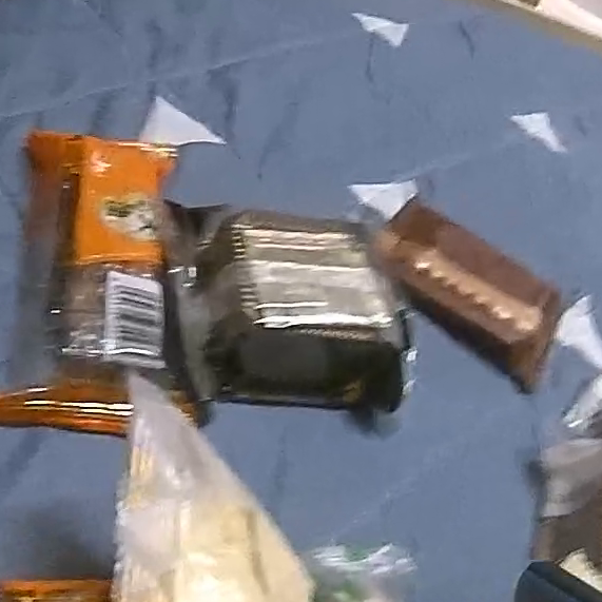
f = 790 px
> Suppose the arm on whichever side of the frame is closer handles the brown wrapper @ 470,288. Is that the left-side arm?
no
> To slide the brown wrapper @ 470,288 away from the centre of the photo, which side of it should I push, left or right?
left
